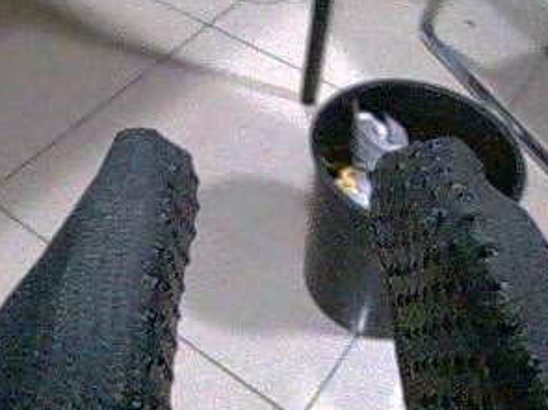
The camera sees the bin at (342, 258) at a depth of 901 mm.
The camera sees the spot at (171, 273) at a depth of 76 mm.
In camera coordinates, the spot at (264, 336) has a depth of 994 mm.
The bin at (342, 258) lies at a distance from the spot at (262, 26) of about 625 mm.
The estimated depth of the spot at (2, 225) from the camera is 1055 mm.
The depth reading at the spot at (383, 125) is 950 mm.
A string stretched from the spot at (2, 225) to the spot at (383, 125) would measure 543 mm.
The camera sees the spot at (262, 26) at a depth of 1378 mm.
